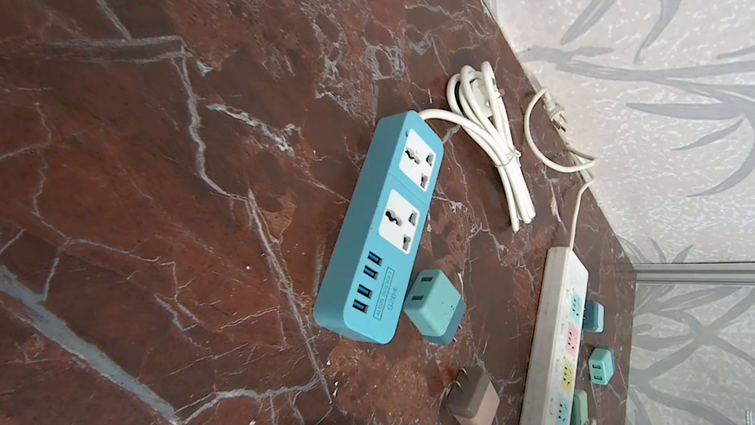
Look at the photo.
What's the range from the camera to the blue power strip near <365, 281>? Around 27.6cm.
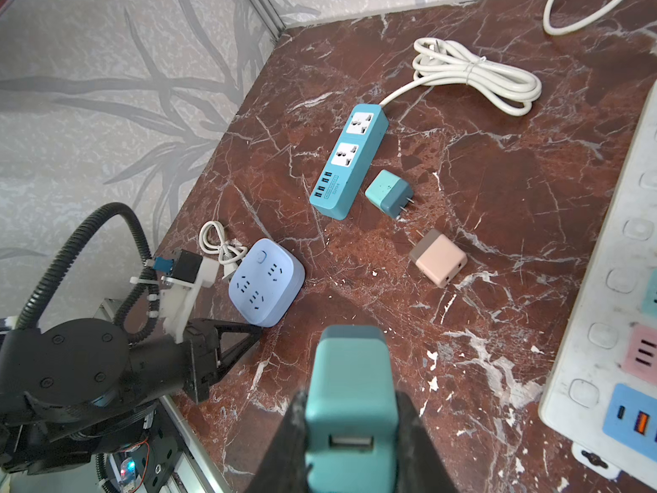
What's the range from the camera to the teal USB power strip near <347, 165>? Around 39.1cm.
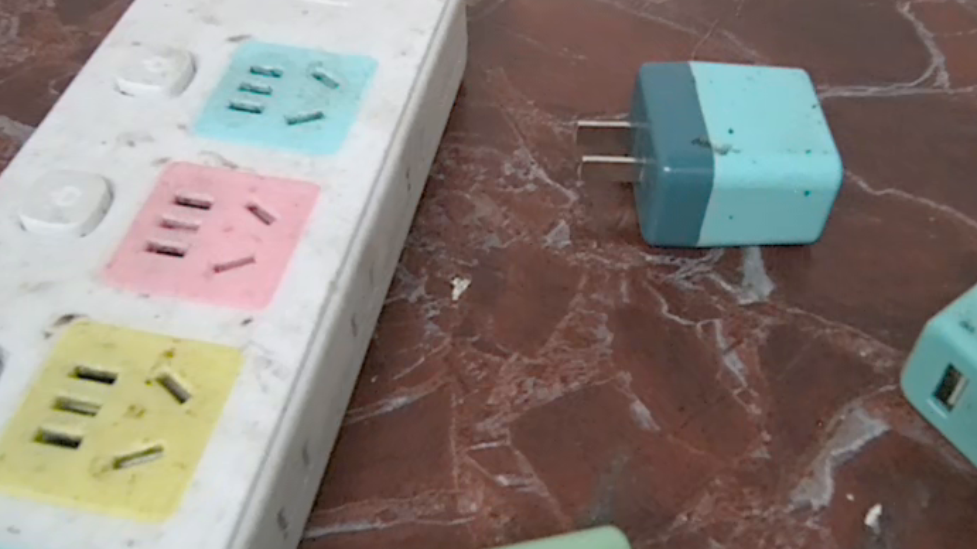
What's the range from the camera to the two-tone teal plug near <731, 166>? Around 22.0cm.
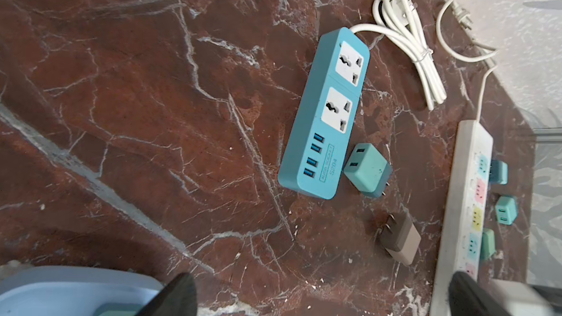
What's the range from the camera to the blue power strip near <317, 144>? Around 27.1cm.
